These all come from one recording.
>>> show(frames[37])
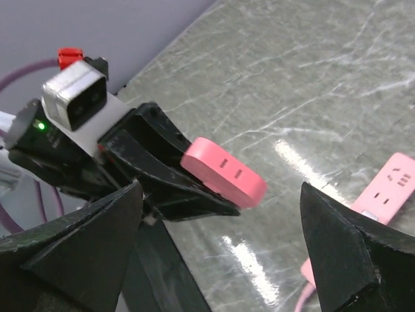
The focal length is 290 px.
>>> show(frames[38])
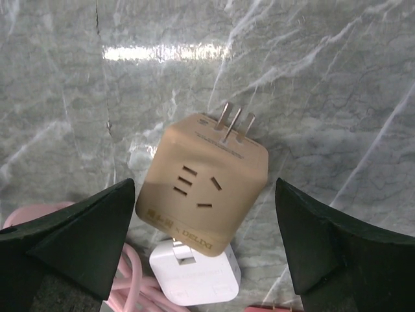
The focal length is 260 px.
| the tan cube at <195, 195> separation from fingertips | 23 millimeters |
